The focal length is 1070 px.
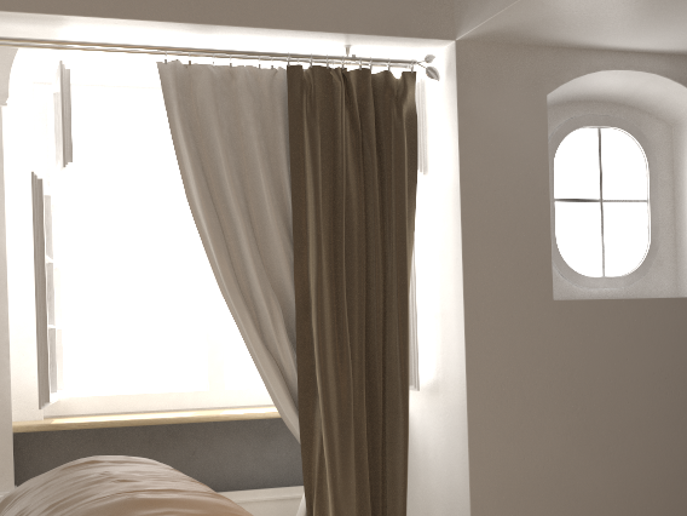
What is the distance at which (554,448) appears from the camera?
4.43 metres

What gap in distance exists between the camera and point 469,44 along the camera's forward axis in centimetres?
444

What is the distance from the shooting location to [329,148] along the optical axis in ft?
14.2

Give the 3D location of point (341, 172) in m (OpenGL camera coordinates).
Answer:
(-0.01, 0.34, -4.30)

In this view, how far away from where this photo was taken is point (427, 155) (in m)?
4.68

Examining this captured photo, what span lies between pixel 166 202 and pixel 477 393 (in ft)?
5.67

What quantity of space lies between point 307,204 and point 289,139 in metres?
0.26

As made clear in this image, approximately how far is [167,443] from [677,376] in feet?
7.46

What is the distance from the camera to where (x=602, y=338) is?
4.55m

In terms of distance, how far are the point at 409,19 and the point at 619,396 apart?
1.79 meters

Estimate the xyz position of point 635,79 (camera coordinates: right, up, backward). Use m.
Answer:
(1.27, 0.77, -4.77)

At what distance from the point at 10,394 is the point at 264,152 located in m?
1.40

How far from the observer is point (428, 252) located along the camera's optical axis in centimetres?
467

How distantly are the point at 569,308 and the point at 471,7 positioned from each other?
4.21 ft

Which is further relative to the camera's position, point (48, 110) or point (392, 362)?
point (48, 110)

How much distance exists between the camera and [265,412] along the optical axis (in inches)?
185

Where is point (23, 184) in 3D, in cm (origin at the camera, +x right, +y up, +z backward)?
(-139, 32, -467)

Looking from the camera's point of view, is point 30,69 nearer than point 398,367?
No

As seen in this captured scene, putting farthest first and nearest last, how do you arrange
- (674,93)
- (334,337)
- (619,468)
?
(674,93) > (619,468) > (334,337)

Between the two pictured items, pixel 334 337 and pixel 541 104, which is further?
pixel 541 104

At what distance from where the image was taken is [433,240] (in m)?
4.62

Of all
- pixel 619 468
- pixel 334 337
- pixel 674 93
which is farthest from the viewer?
pixel 674 93

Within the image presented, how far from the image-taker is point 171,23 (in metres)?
4.05
